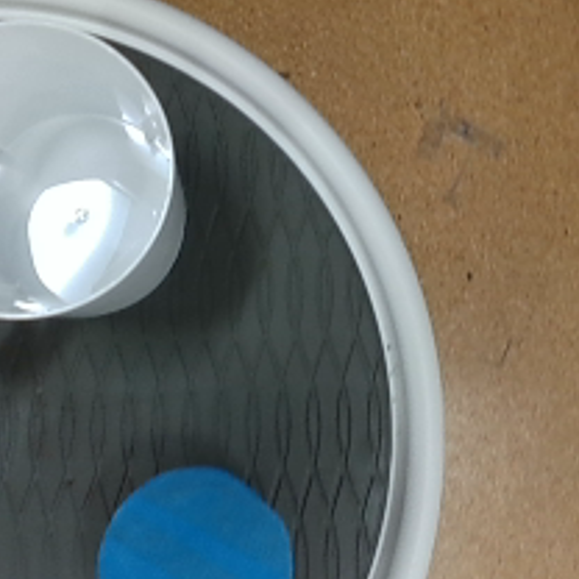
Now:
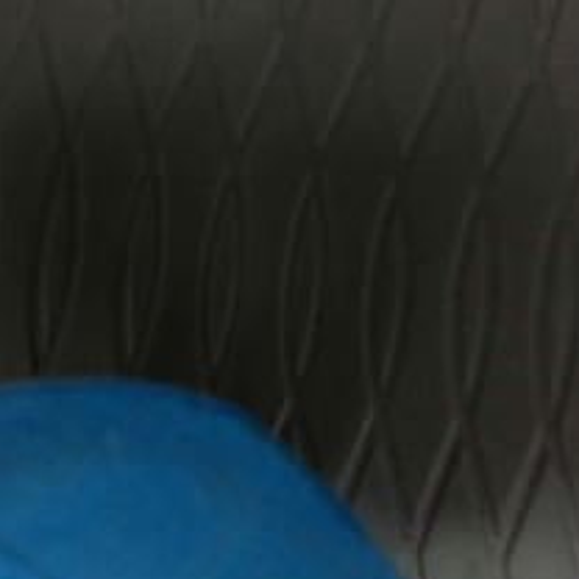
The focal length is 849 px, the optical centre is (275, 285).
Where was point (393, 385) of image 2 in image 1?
[286, 454]
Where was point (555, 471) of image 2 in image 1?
[348, 478]
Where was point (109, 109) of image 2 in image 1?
[174, 368]
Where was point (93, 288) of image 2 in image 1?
[175, 432]
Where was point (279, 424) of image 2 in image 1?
[247, 474]
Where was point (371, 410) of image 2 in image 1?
[279, 464]
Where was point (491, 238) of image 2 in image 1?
[315, 396]
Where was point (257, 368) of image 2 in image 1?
[237, 454]
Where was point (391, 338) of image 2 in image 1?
[283, 437]
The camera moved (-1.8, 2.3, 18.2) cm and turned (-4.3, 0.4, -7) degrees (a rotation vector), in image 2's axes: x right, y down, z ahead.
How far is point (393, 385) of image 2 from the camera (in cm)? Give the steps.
Same point in image 1: (286, 454)
Lens distortion: small
Without the rotation = (286, 454) rotated by (4.3, -0.4, 7) degrees = (263, 388)
Shift in x = 263 − 393 = -130 px
Pixels from centre = 263 − 275 = -12 px
Depth = (focal length × move right − pixels from centre × move ahead) / shift = (849 × (-1.8) − (-12) × 18.2) / (-130) = (-1528.2 − (-218.4)) / (-130) = -1309.8 / (-130) = 10.1 cm
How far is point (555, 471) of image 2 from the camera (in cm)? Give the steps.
Same point in image 1: (348, 478)
Lens distortion: small
Without the rotation = (348, 478) rotated by (4.3, -0.4, 7) degrees = (321, 419)
Shift in x = 321 − 555 = -234 px
Pixels from centre = 321 − 275 = 46 px
Depth = (focal length × move right − pixels from centre × move ahead) / shift = (849 × (-1.8) − 46 × 18.2) / (-234) = (-1528.2 − 837.2) / (-234) = -2365.4 / (-234) = 10.1 cm
